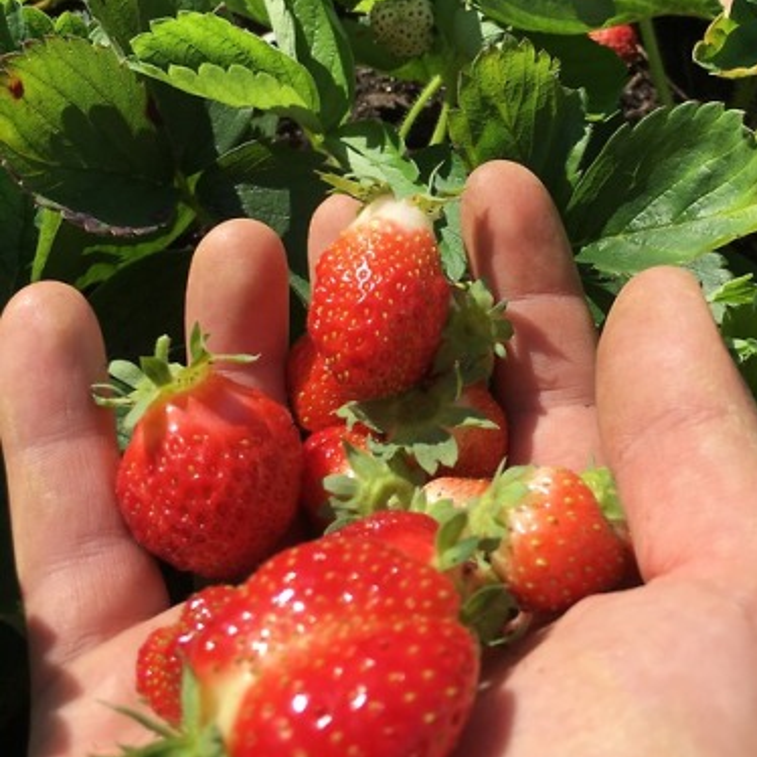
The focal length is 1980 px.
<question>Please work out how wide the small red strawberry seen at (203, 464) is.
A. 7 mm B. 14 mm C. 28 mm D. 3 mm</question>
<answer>C</answer>
